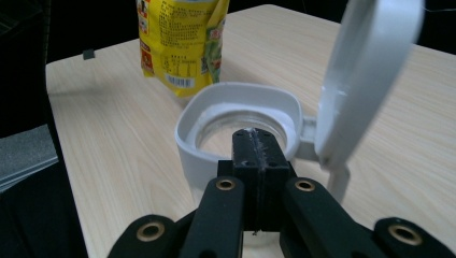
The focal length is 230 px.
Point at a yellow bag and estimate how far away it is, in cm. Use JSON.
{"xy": [181, 24], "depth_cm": 24.1}
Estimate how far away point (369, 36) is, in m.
0.069
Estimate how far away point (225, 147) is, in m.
0.269
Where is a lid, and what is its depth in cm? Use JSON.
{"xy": [381, 26], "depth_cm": 6.6}
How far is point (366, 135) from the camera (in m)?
0.273
